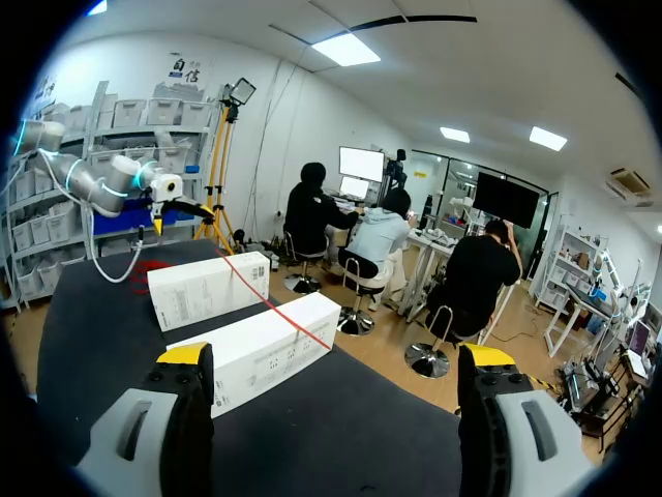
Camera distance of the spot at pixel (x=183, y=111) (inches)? 46.9 inches
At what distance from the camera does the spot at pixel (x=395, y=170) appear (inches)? 122.6 inches
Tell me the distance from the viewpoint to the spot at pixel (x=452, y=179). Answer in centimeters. 494.4 centimeters
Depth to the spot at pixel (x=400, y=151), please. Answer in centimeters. 318.7 centimeters
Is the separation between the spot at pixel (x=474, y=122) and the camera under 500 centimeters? yes
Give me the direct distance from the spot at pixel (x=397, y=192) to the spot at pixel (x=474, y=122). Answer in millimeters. 2855 millimeters
